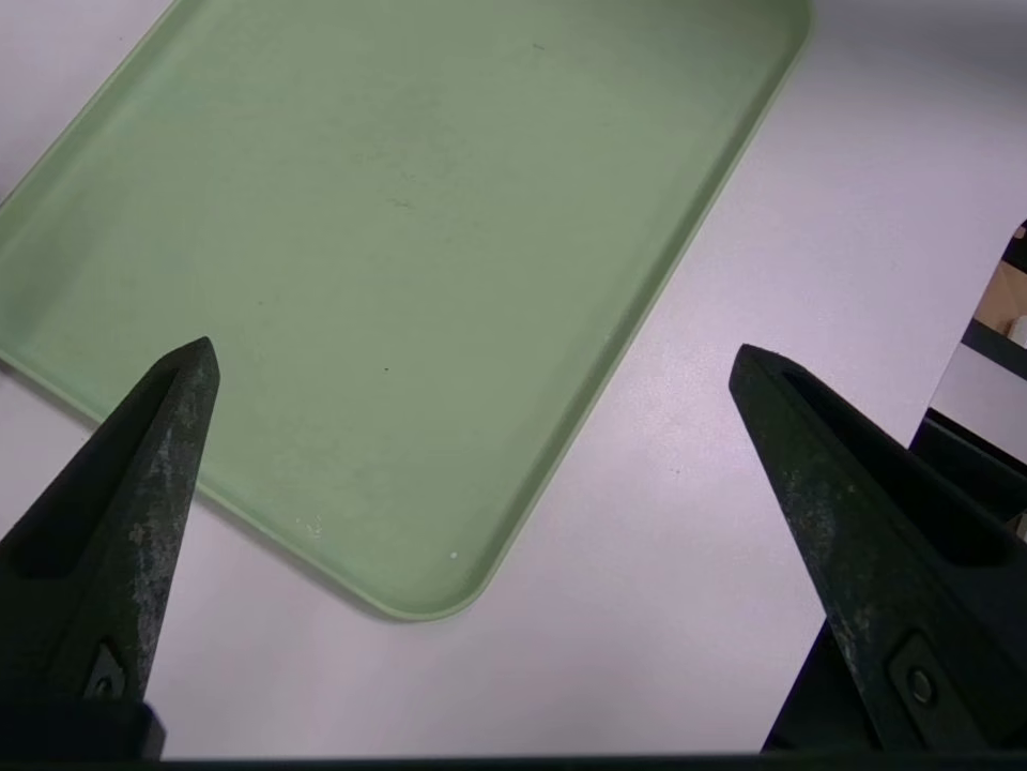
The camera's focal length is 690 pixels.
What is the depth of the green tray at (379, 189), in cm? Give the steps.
Real span ≈ 27.2 cm
Opposite edges: (144, 40), (635, 330)
Span in pixels = √((635 − 144)² + (330 − 40)²) = 570 px
Depth = focal length × real span / span in pixels = 690 × 27.2 / 570 = 32.9 cm
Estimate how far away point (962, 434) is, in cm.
43.3
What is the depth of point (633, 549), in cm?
30.8
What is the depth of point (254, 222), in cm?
32.2
